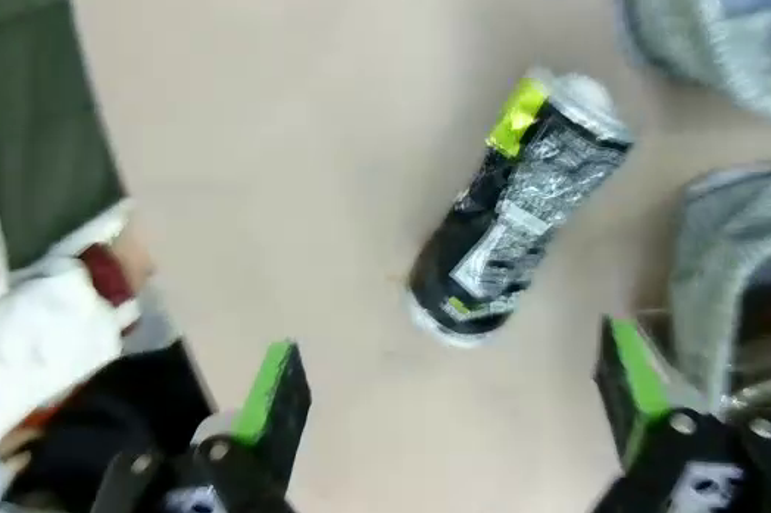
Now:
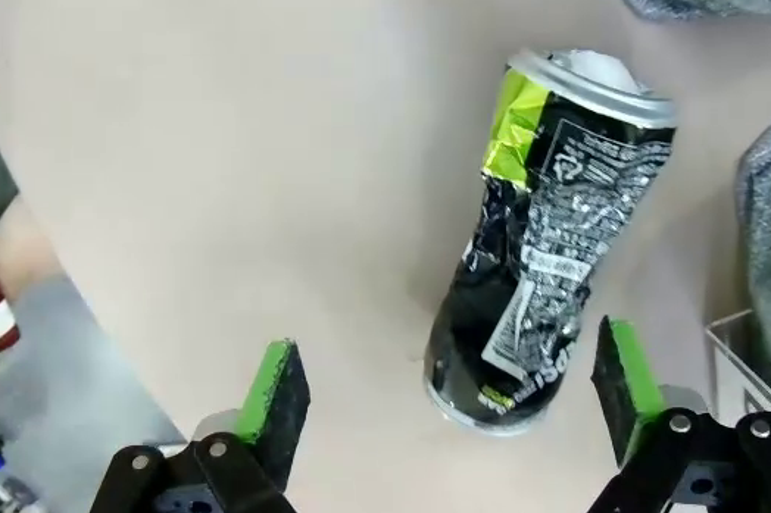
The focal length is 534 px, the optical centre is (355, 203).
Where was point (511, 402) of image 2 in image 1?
[469, 314]
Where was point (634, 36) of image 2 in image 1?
[621, 75]
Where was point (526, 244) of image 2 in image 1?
[506, 198]
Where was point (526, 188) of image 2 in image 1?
[516, 158]
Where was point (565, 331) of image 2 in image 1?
[519, 280]
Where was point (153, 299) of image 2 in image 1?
[186, 188]
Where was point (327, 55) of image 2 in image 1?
[393, 29]
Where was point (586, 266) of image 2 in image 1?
[546, 225]
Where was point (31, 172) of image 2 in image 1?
[105, 59]
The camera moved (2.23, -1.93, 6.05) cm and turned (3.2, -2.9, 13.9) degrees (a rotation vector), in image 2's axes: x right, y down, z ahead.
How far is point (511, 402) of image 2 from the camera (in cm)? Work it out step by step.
Match in image 1: (469, 314)
Lens distortion: too large to triangulate
Estimated depth ≈ 17.1 cm
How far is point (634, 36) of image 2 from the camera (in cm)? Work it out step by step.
Match in image 1: (621, 75)
Lens distortion: too large to triangulate
Estimated depth ≈ 16.0 cm
